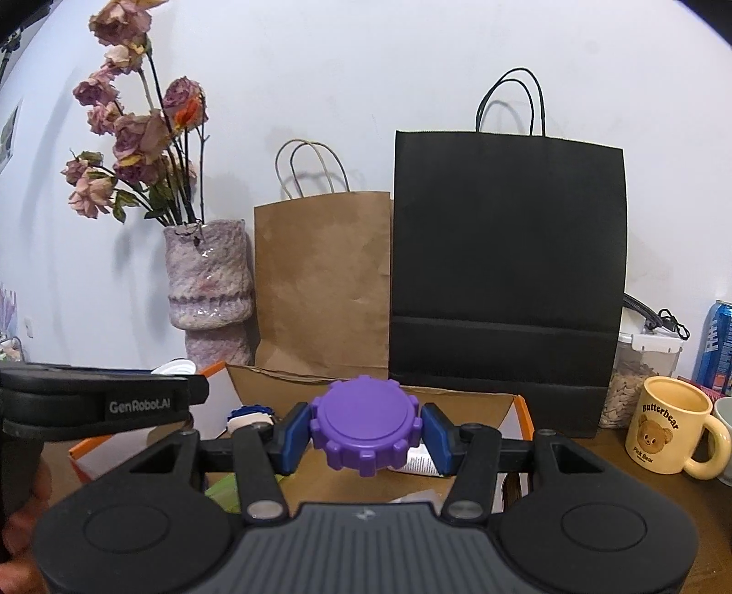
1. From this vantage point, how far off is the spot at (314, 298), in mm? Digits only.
427
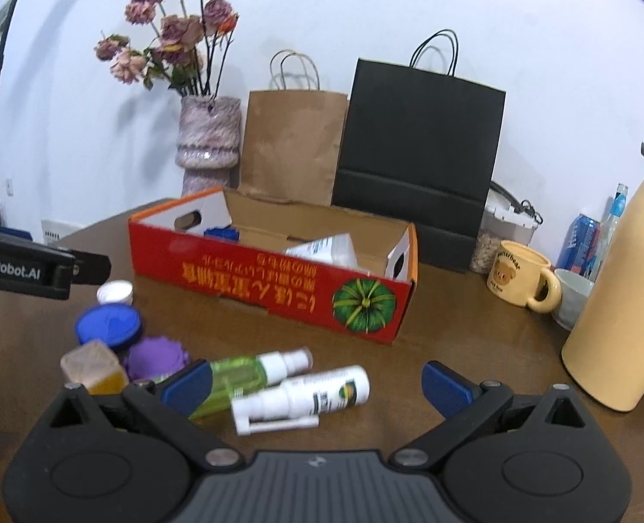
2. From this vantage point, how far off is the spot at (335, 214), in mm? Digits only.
502
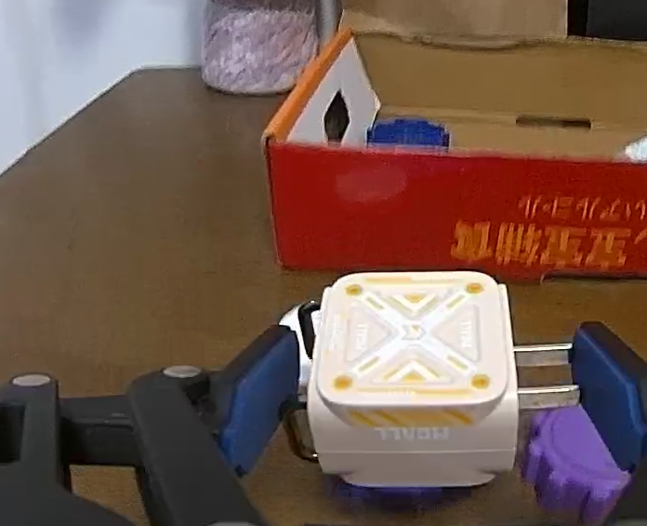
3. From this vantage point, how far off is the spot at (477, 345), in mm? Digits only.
137
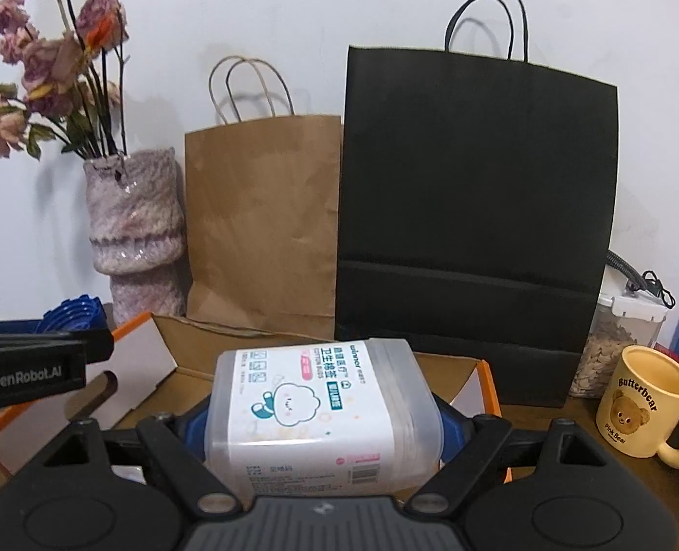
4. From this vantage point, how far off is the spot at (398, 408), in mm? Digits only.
110
